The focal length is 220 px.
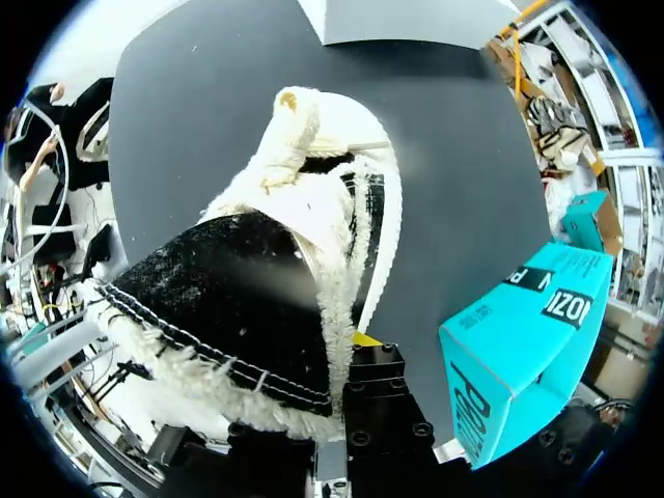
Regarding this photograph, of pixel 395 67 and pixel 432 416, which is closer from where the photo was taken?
pixel 395 67

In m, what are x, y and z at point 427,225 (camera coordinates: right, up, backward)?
(0.109, 0.024, -0.238)

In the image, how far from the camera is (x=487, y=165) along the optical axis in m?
0.233

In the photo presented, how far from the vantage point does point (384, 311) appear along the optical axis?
0.249 metres

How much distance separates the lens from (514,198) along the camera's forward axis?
0.243 metres

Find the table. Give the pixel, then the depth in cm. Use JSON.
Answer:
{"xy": [209, 125], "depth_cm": 20.3}

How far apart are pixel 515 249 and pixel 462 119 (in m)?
0.208

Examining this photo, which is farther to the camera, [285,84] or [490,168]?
[490,168]

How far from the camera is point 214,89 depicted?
195 millimetres

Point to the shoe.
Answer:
(240, 292)

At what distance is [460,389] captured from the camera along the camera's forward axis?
8.97 inches

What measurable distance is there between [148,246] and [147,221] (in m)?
0.033

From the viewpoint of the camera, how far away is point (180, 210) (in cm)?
21.5

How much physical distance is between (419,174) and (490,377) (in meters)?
0.233

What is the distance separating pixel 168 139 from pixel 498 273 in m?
0.495

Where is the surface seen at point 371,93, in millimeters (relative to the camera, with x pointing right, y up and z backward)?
(45, 181, -212)

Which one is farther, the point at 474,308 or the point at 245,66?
the point at 474,308

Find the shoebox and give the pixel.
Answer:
(519, 354)

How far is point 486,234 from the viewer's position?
246mm

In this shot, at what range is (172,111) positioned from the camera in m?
0.193
